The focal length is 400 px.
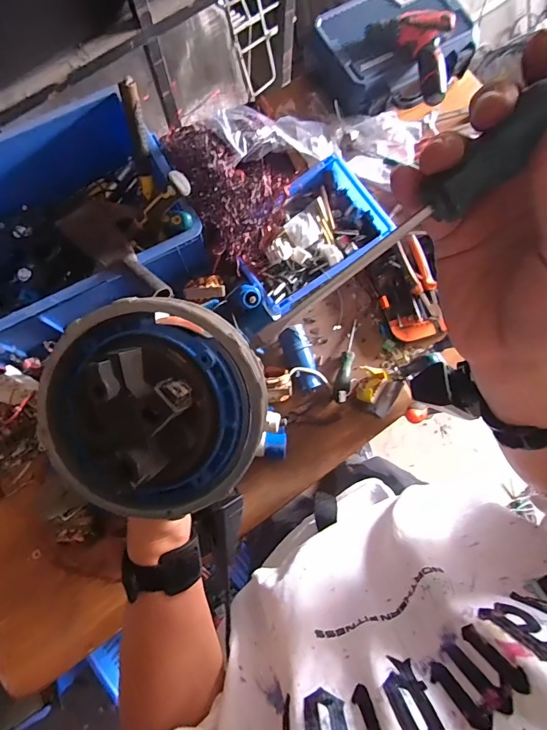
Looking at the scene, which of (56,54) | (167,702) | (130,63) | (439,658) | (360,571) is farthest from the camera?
(130,63)

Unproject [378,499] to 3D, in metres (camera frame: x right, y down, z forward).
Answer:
(0.152, 0.194, 0.585)

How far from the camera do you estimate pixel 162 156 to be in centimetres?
75.6

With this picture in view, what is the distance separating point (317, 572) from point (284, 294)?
0.54m

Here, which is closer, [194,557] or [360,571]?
[194,557]

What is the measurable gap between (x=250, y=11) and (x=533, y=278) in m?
1.47

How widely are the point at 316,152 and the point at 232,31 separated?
2.117ft

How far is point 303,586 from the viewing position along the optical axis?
1.249 feet

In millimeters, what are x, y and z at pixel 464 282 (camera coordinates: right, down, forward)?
(99, -43, 210)

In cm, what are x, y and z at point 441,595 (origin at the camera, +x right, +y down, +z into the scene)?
(12.6, 17.2, 30.3)

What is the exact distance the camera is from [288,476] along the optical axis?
2.845ft

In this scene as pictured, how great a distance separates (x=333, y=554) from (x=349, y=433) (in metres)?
0.43

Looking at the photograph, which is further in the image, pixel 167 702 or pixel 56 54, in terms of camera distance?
pixel 56 54

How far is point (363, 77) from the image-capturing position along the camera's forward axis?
0.91 m

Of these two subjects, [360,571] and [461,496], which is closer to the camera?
[360,571]

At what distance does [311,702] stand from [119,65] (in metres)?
1.34

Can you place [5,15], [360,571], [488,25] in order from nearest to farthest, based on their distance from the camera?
1. [360,571]
2. [5,15]
3. [488,25]

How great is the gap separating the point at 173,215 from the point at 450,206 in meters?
0.64

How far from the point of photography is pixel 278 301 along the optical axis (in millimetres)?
816

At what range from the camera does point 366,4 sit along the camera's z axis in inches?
37.52

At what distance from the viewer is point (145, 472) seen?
0.18 m

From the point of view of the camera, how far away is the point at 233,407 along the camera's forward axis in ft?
0.65

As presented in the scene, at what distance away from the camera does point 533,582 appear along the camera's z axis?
0.31 metres
